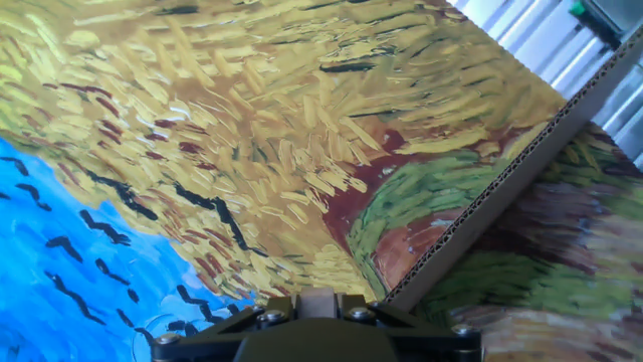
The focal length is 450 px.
In this image, the depth of point (336, 195) is roughly 21.3 inches.
The estimated depth of point (494, 23) from the camera is 20.5 inches.
Point (298, 252) is at a depth of 21.6 inches.
From the viewpoint of this photo, point (6, 255) is 21.5 inches away.
